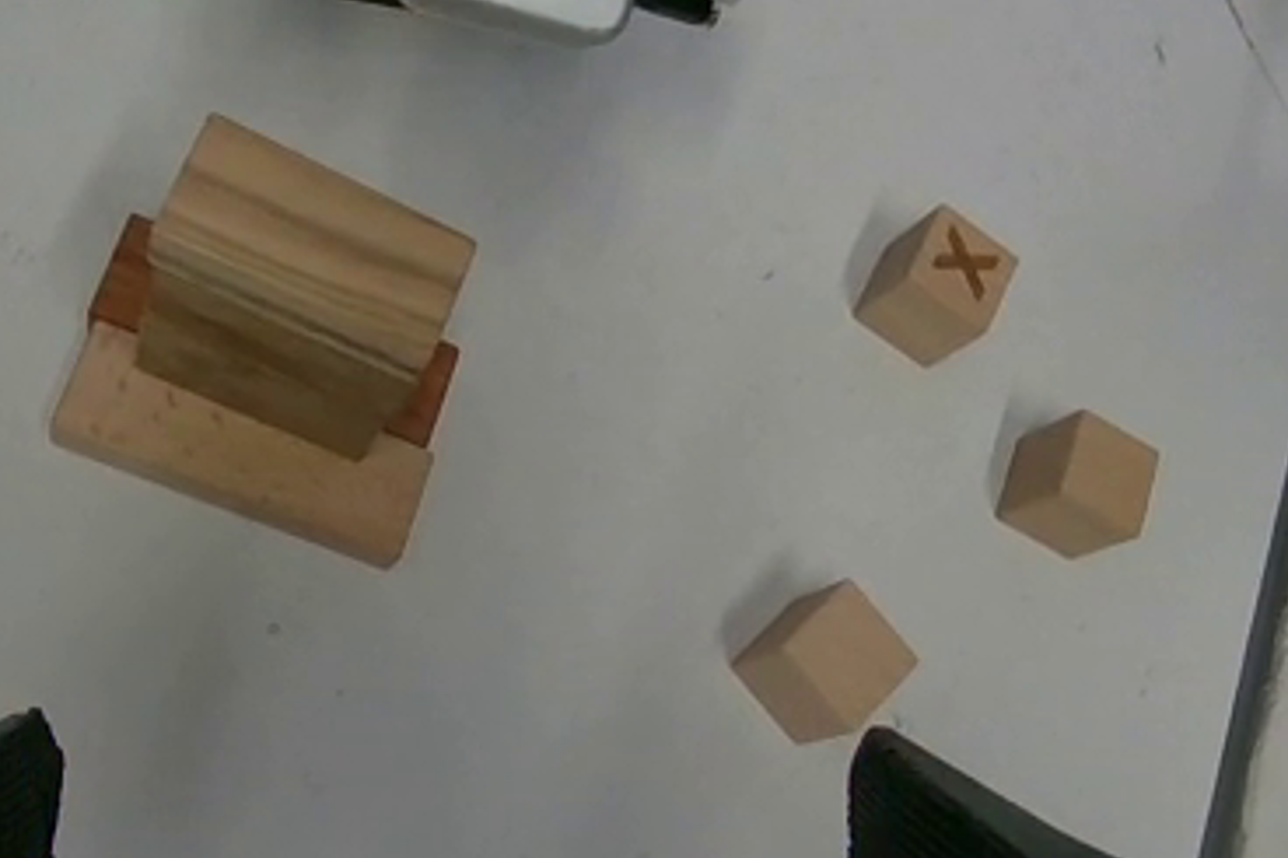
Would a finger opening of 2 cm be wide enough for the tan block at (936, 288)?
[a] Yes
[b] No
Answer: b
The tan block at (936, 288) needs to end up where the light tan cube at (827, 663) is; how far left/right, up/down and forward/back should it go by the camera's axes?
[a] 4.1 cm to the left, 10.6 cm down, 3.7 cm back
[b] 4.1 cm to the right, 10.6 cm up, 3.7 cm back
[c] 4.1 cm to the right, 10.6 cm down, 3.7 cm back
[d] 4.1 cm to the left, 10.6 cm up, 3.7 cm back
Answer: a
